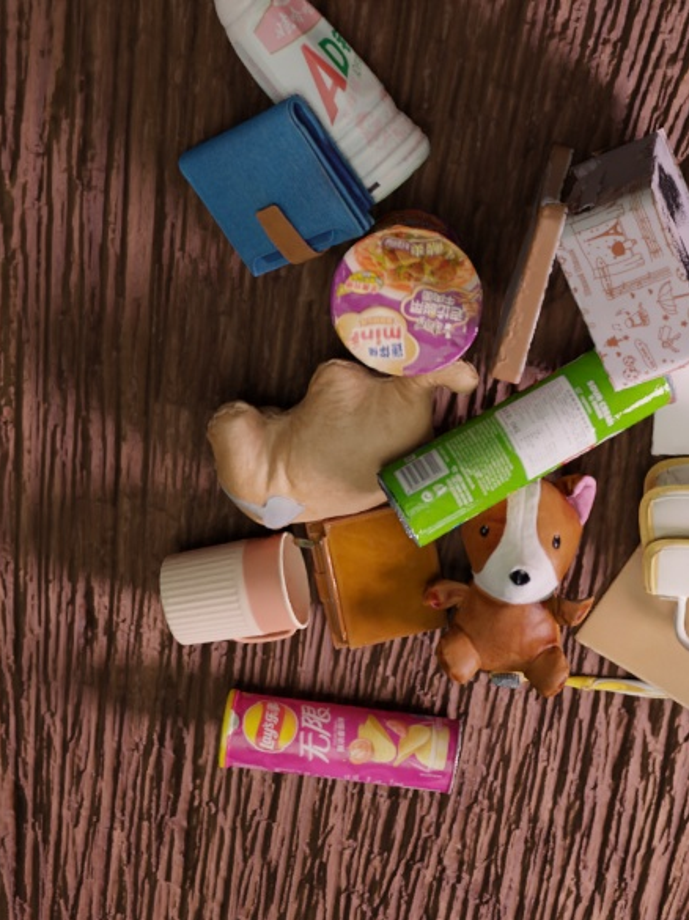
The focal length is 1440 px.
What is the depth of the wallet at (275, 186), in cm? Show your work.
Endpoints: (236, 124), (322, 252)
Actual span ≈ 11.1 cm
Apparent span = √((322 − 236)² + (252 − 124)²) = 154 px
Distance = focal length × actual span ÷ apparent span = 1440 × 11.1 ÷ 154 = 103.8 cm
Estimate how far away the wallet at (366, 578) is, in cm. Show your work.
Endpoints: (361, 512), (391, 641)
Actual span ≈ 11.2 cm
Apparent span = √((391 − 361)² + (641 − 512)²) = 132 px
Distance = focal length × actual span ÷ apparent span = 1440 × 11.2 ÷ 132 = 122.2 cm
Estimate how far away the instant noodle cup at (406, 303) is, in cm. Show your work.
Endpoints: (406, 211), (406, 376)
Actual span ≈ 12.2 cm
Apparent span = 376 − 211 = 165 px
Distance = focal length × actual span ÷ apparent span = 1440 × 12.2 ÷ 165 = 106.5 cm
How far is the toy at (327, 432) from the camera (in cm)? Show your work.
Endpoints: (219, 487), (479, 379)
Actual span ≈ 22.3 cm
Apparent span = √((479 − 219)² + (487 − 379)²) = 282 px
Distance = focal length × actual span ÷ apparent span = 1440 × 22.3 ÷ 282 = 113.9 cm
